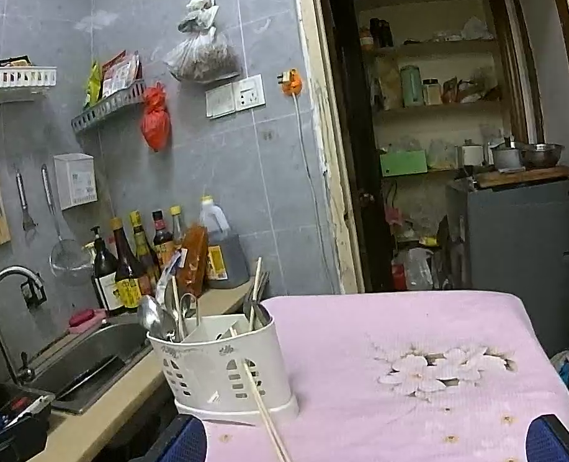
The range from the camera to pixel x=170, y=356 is 454 millimeters.
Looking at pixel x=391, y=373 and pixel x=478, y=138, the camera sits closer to pixel x=391, y=373.
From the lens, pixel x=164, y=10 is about 1027 millimeters away.
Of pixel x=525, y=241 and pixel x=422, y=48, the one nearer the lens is pixel x=525, y=241.
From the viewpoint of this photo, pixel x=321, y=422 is 414 millimeters away.
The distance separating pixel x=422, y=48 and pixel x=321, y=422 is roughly 2153 millimeters.
